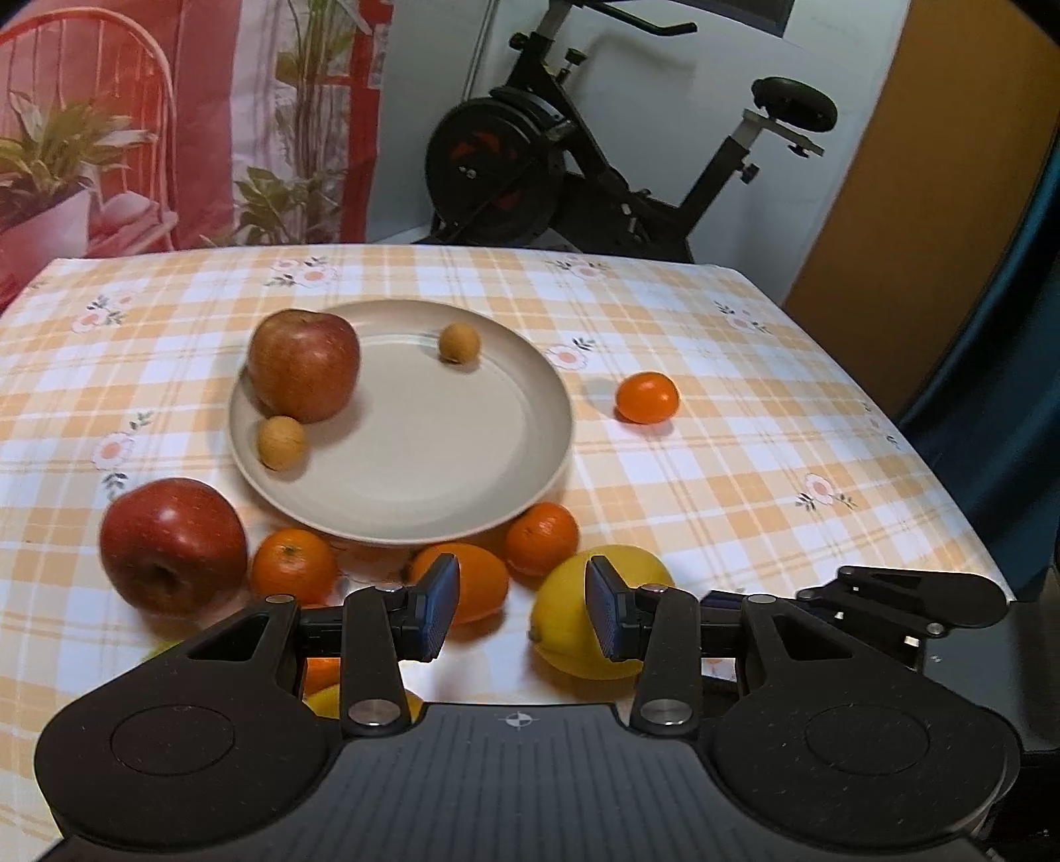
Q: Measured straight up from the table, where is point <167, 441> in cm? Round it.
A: ~0 centimeters
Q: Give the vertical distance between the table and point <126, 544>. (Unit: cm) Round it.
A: ~5 centimeters
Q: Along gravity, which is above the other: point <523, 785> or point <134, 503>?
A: point <523, 785>
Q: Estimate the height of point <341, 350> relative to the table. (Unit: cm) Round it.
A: ~5 centimeters
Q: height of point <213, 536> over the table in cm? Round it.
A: ~5 centimeters
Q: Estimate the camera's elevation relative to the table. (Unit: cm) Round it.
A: ~21 centimeters
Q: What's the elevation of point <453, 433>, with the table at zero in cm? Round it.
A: ~0 centimeters
